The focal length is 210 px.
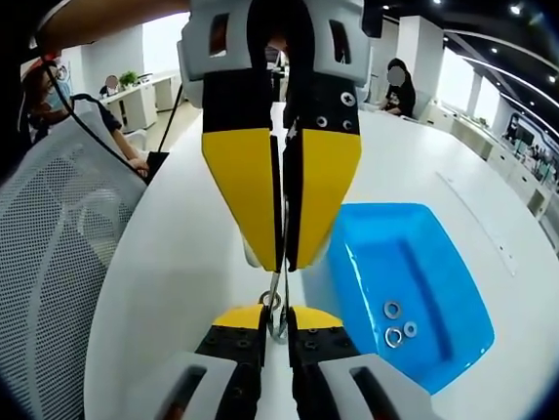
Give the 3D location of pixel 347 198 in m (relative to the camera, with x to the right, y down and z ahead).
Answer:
(0.093, -0.015, 0.270)

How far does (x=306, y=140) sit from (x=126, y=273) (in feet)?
0.696

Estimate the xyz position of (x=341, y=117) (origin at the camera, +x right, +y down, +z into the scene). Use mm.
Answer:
(21, -30, 61)

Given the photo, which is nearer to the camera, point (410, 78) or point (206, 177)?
point (206, 177)

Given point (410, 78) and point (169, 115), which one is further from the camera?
point (169, 115)

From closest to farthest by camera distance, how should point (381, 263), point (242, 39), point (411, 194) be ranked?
1. point (242, 39)
2. point (381, 263)
3. point (411, 194)

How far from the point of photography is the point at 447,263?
0.145 meters

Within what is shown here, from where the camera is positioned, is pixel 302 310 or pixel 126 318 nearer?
pixel 302 310

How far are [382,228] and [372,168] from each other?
0.182 meters

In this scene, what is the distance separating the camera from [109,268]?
16.2 centimetres

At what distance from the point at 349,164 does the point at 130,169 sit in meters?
0.307

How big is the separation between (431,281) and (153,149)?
2.583 metres

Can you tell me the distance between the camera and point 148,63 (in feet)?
9.766

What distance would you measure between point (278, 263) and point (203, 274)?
0.433 ft

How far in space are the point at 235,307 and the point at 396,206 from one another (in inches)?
6.92

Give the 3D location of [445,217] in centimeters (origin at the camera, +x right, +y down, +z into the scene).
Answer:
(26.7, 1.1, 25.4)

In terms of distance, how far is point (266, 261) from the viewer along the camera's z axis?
2.66 inches

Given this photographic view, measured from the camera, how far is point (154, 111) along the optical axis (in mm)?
2742

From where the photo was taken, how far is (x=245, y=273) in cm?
18.0

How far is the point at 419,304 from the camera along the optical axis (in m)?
0.151

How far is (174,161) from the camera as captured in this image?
32.8cm

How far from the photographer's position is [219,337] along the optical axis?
2.75 inches

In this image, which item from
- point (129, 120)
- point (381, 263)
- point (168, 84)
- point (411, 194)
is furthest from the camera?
point (168, 84)
